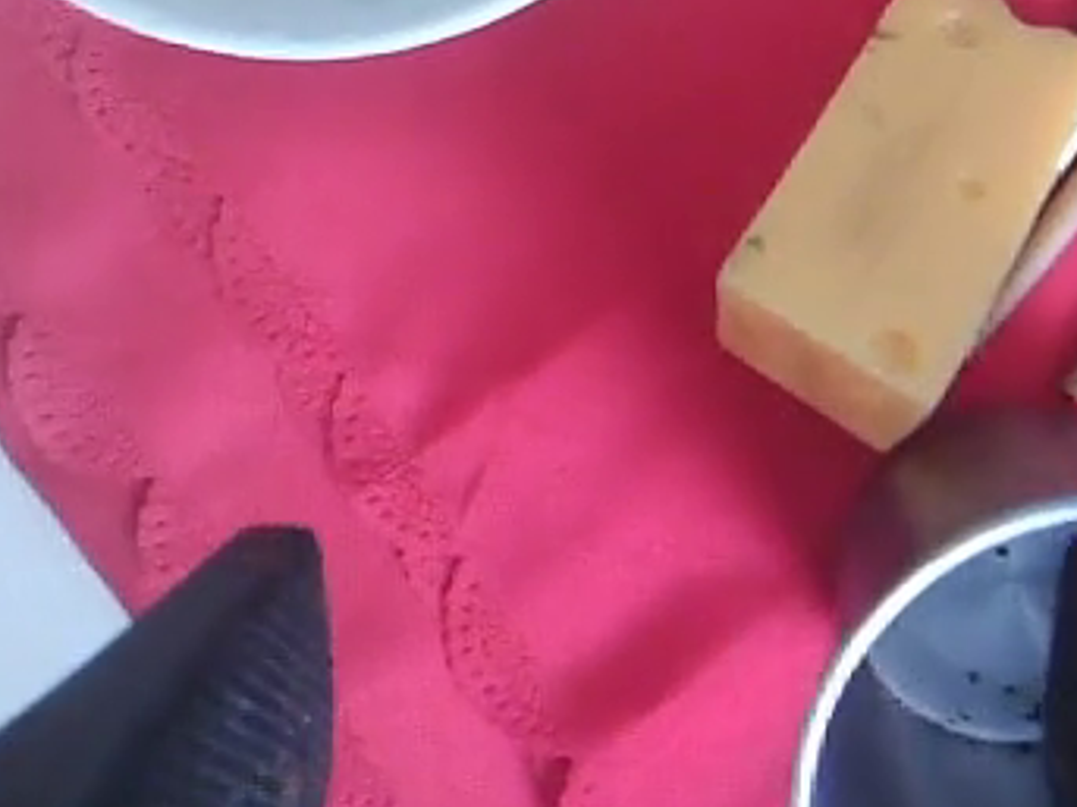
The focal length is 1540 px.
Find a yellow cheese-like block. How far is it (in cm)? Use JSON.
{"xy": [861, 284], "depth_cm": 20.9}
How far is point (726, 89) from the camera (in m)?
0.249
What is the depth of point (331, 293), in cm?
25.4
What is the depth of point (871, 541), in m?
0.218
